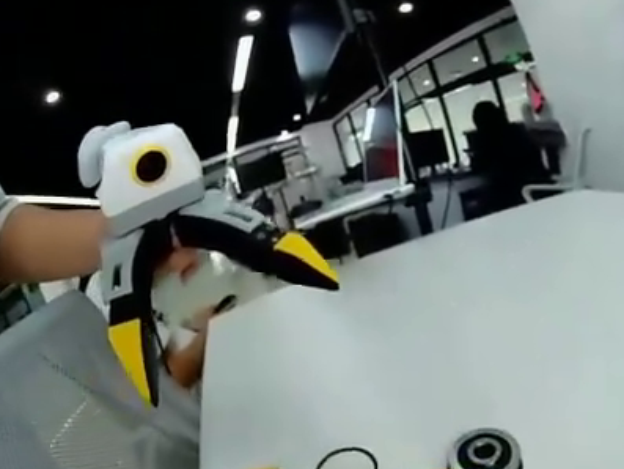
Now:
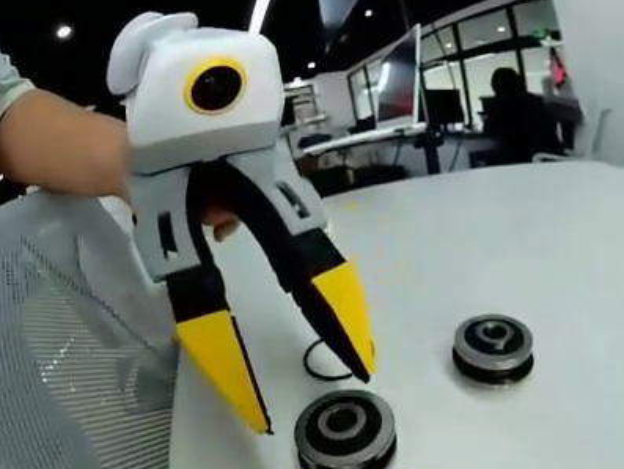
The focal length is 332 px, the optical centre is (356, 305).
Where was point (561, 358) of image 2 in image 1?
[552, 458]
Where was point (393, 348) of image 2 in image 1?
[395, 464]
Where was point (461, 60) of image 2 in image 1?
[440, 96]
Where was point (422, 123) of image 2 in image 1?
[409, 184]
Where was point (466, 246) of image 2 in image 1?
[461, 333]
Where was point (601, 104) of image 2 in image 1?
[581, 124]
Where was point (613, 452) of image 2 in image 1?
out of view
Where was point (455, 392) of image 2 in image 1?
out of view
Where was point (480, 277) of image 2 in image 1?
[475, 373]
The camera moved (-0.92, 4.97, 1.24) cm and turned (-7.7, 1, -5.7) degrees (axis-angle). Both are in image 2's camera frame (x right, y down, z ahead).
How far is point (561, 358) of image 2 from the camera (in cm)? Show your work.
Match in image 1: (552, 458)
Lens distortion: too large to triangulate
Estimated depth ≈ 15.5 cm
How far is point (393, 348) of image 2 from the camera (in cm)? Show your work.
Match in image 1: (395, 464)
Lens distortion: too large to triangulate
Estimated depth ≈ 19.1 cm
